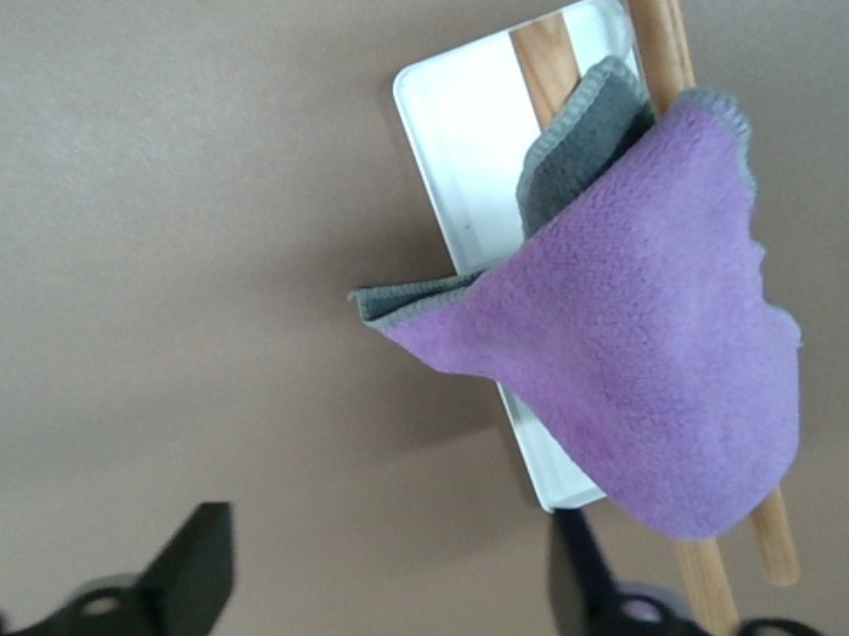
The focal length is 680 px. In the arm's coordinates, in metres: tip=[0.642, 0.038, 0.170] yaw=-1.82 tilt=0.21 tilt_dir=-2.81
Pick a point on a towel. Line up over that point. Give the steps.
Towel: at (629, 324)
Spot straight below the gripper: (372, 336)
Offset right in the picture ≈ 0.070 m
Offset up in the picture ≈ 0.047 m
Picture right, in the arm's axes = (cos(yaw), sin(yaw)) = (cos(-1.82), sin(-1.82)) = (-0.247, -0.969)
Picture up, in the arm's axes = (-sin(yaw), cos(yaw)) = (0.969, -0.247)
Move = offset right × picture right + offset up × picture up = 0.070 × (-0.247, -0.969) + 0.047 × (0.969, -0.247) = (0.028, -0.079) m
Goal = tip + move = (0.642, 0.038) + (0.028, -0.079) = (0.670, -0.041) m
Distance to move = √(0.028² + (-0.079)²) = 0.084 m
Already lined up (within 0.02 m)? 0.084 ≥ 0.02, so no
